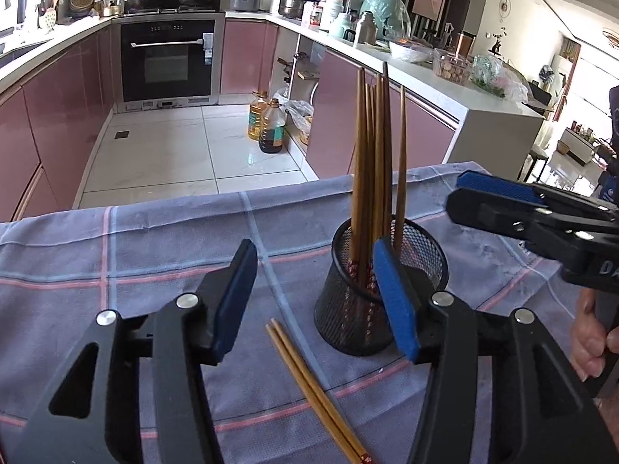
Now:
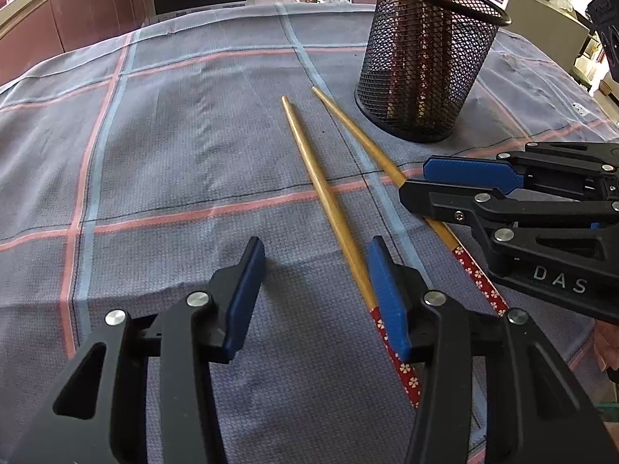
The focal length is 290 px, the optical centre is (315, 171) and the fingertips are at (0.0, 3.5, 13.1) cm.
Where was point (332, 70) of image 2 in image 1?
[295, 287]
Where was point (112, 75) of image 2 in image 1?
[100, 274]
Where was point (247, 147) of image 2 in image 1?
[234, 378]
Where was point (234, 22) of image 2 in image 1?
[204, 221]
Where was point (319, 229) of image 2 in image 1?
[294, 434]
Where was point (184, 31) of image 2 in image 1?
[158, 228]
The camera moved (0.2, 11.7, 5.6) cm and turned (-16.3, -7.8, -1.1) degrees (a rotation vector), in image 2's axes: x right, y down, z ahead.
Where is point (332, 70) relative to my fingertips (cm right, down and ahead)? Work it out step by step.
Same point in image 1: (295, 287)
Lens distortion: too large to triangulate
Depth by eye ≈ 22.7 cm
Right of the camera ≈ 1.4 cm
Down from the camera ≈ -8.3 cm
Offset = (right, down, depth) - fingertips = (1.4, -8.3, 22.7) - (0.0, 3.5, 13.1) = (1.4, -11.8, 9.6) cm
Would closing now pinch that exact spot? no
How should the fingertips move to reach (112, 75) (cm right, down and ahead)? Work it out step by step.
Same point in image 1: (100, 274)
Lens distortion: too large to triangulate
Depth by eye ≈ 20.1 cm
Right of the camera ≈ -18.1 cm
Down from the camera ≈ -8.6 cm
Offset = (right, down, depth) - fingertips = (-18.1, -8.6, 20.1) - (0.0, 3.5, 13.1) = (-18.1, -12.1, 7.0) cm
Would closing now pinch that exact spot? no
